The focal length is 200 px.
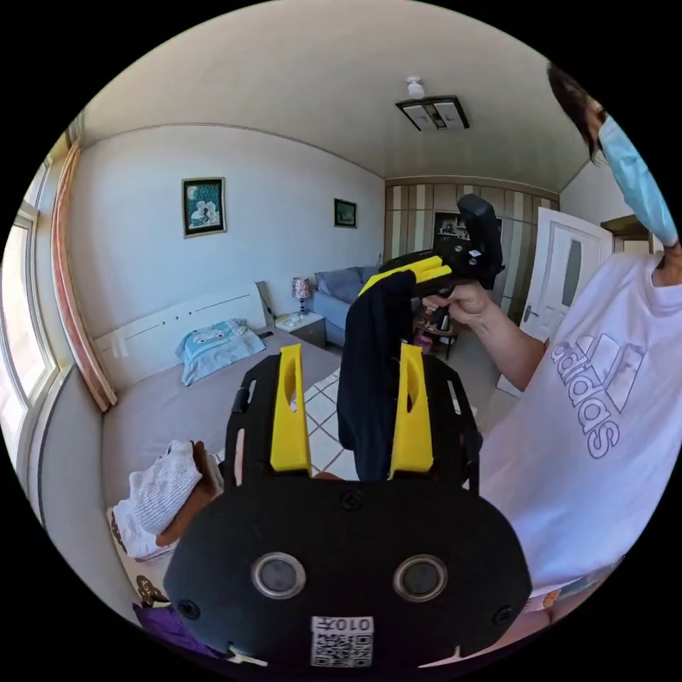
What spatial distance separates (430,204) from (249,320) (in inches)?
136.14

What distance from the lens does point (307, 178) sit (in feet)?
6.590

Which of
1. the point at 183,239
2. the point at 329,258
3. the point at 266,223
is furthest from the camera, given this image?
the point at 329,258

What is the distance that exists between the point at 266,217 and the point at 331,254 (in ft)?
3.657

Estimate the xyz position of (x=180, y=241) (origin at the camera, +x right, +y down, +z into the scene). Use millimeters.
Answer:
(-1497, -975, 1291)

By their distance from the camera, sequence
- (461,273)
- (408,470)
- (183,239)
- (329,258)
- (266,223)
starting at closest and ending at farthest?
1. (408,470)
2. (461,273)
3. (183,239)
4. (266,223)
5. (329,258)

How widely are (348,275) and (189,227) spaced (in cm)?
218.7

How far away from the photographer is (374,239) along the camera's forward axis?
3.375 meters

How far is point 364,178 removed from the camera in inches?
106.46

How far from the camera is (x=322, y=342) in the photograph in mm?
2564

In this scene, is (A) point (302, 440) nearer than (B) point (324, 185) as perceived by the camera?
Yes

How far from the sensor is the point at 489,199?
2.088 meters

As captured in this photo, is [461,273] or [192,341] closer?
[461,273]

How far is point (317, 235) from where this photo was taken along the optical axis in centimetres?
245.5

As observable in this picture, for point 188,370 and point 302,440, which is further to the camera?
point 188,370

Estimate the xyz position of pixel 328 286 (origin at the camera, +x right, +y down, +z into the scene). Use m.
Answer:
(-0.209, -0.805, 2.543)

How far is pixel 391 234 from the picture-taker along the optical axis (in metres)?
3.475

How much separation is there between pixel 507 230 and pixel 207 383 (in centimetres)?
424.4

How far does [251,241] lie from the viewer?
6.006 feet

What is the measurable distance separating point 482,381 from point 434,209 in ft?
9.549

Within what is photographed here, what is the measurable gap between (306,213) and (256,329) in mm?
1605

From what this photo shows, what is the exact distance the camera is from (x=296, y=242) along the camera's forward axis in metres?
2.251

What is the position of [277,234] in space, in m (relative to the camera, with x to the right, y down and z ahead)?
(-0.780, -1.323, 2.025)
